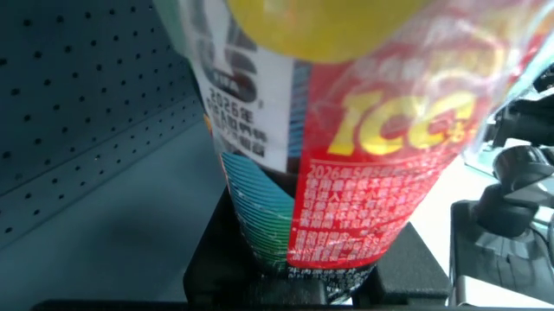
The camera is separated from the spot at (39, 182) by 26.4 cm.
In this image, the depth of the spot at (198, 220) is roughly 33.5 cm.
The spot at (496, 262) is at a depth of 49.5 cm.
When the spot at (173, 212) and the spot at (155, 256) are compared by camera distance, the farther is the spot at (173, 212).
